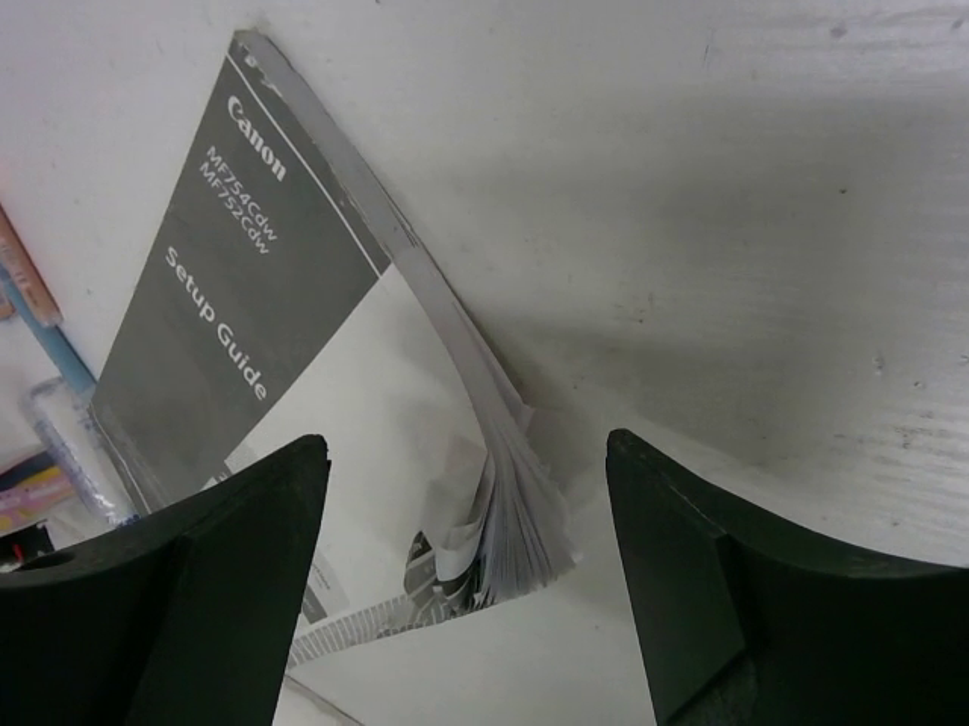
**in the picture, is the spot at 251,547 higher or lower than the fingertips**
Lower.

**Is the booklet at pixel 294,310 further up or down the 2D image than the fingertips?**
Up.

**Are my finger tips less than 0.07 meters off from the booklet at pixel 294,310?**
No.

